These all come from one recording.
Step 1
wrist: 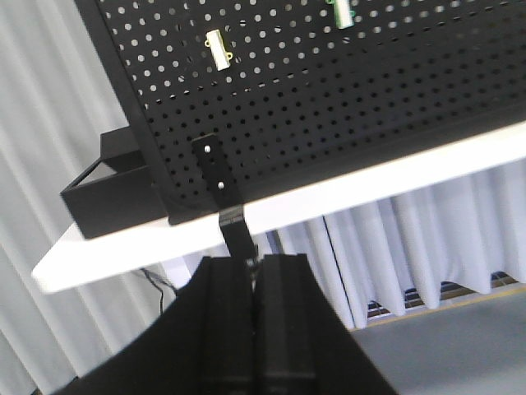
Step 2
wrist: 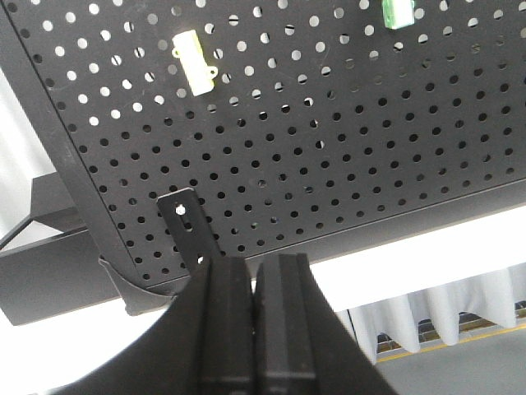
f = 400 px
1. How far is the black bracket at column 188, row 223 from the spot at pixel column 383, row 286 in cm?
15.3
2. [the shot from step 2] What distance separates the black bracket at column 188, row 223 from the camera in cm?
30.4
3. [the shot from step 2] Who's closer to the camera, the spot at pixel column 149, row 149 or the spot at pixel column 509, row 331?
spot at pixel column 149, row 149
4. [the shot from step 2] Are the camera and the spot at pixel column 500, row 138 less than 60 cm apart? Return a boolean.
true
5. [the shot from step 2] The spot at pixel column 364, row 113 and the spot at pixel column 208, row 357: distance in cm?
22.9
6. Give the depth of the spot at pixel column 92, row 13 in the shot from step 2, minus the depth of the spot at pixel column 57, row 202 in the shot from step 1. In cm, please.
-100.7
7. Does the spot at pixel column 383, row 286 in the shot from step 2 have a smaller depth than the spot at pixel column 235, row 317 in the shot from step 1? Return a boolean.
false
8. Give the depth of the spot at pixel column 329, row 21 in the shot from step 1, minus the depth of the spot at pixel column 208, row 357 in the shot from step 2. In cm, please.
33.0
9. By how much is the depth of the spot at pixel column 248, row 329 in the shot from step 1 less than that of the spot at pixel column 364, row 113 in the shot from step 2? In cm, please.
18.7
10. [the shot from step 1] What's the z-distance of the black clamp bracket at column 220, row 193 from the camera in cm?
46.6
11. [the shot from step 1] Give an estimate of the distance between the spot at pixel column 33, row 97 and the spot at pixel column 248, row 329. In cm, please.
123.7
